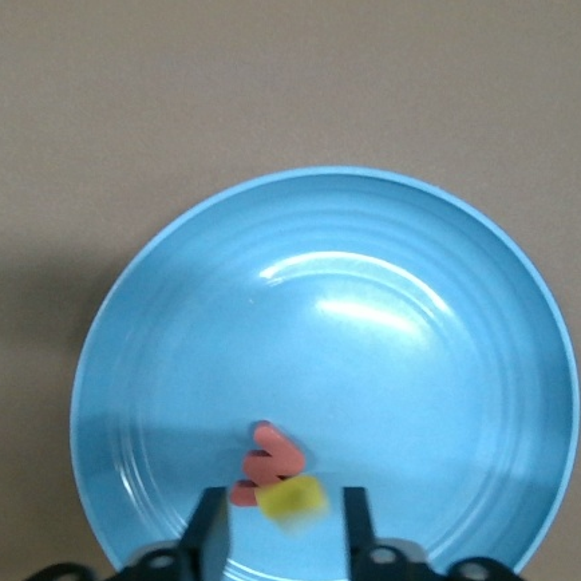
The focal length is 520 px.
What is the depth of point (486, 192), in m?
0.220
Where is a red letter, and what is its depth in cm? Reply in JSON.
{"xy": [265, 466], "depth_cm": 20.9}
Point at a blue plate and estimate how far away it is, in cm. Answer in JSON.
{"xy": [423, 336], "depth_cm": 21.7}
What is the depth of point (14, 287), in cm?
20.1
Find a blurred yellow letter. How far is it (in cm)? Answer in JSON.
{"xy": [292, 500], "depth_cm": 21.1}
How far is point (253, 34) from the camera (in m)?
0.203
